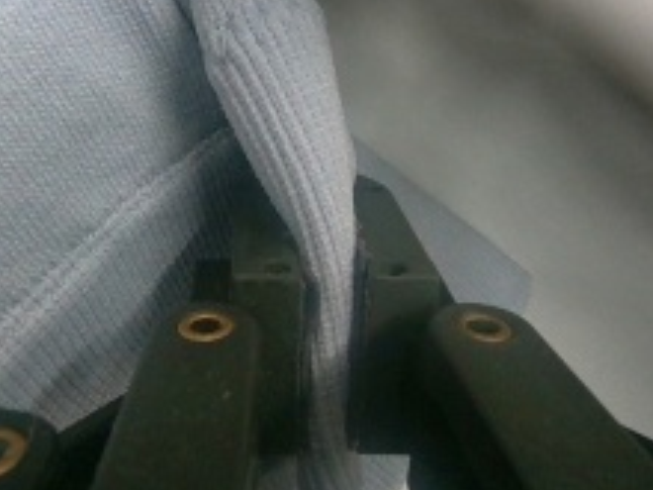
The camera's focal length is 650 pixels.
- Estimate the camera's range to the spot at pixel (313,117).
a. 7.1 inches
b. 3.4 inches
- b
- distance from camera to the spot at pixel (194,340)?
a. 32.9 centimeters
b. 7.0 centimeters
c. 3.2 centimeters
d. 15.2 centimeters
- b
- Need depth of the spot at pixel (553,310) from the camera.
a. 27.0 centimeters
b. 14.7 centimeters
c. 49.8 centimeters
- b
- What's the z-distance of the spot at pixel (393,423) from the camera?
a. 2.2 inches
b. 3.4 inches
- b
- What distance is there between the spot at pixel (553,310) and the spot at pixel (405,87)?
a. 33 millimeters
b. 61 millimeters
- b
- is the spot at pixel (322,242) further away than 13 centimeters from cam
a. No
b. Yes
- a
